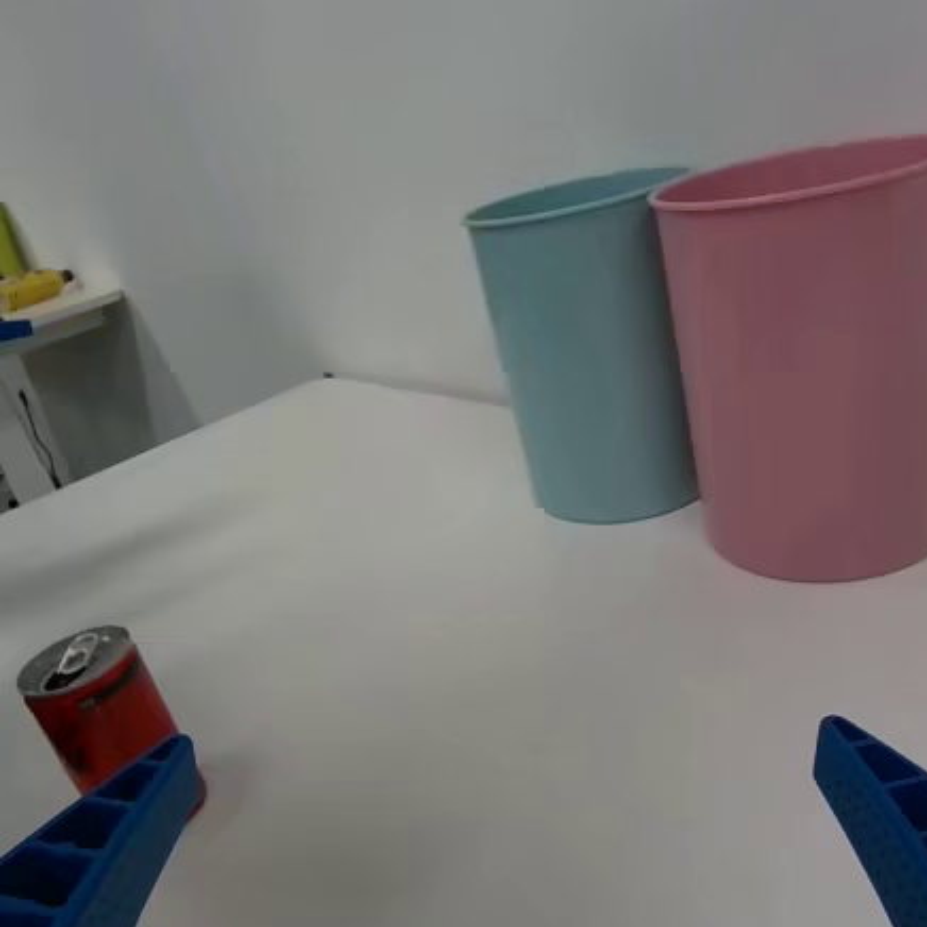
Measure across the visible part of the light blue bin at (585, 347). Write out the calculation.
Real size ≈ 26.9 cm
Edges: (573, 182), (640, 520)
Size in pixels = √((640 − 573)² + (520 − 182)²) = 345 px
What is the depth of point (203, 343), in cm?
148.5
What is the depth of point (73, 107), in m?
1.443
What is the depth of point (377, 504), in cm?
72.9
